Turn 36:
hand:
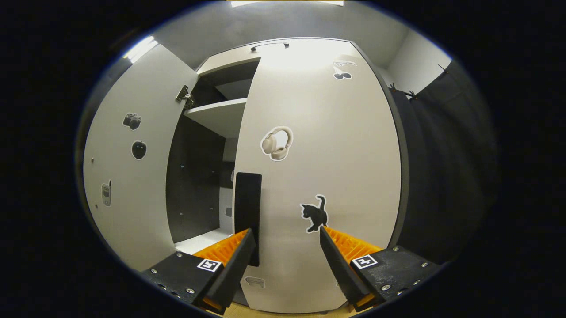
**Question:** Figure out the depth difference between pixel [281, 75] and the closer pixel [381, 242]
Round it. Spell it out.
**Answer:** Eight centimetres

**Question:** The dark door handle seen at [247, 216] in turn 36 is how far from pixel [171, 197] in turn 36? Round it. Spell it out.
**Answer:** Thirty centimetres

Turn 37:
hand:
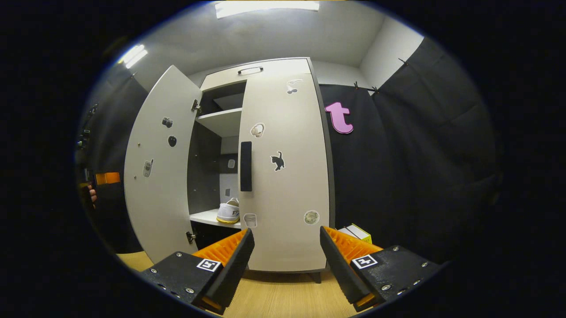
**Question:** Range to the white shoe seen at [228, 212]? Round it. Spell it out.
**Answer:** Forty-three centimetres

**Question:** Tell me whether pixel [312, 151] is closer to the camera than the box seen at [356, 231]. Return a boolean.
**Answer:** True

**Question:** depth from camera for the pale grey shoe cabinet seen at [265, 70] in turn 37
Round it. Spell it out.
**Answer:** Forty-nine centimetres

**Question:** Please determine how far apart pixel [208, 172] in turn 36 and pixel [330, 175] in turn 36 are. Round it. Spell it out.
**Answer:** Forty-four centimetres

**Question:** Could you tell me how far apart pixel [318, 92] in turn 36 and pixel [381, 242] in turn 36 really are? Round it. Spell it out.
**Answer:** Twenty-nine centimetres

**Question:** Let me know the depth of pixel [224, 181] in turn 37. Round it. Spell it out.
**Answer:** Seventy-one centimetres

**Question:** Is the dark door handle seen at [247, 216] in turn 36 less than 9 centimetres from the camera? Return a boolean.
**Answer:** False

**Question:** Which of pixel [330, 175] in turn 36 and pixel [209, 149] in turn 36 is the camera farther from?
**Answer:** Pixel [209, 149] in turn 36

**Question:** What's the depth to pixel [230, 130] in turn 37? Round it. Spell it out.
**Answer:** Sixty-seven centimetres

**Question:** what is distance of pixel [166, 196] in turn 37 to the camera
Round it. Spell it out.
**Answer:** Thirty-two centimetres

